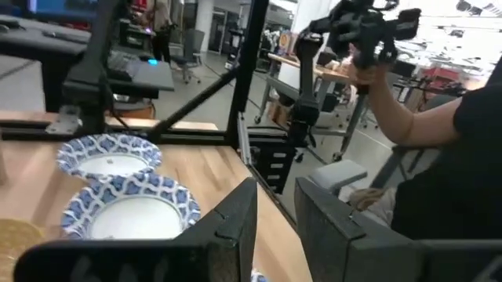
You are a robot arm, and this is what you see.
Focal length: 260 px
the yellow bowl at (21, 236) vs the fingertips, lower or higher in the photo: lower
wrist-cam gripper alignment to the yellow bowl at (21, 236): 28.2 cm to the left, then 14.8 cm down
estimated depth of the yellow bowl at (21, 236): 29.5 cm
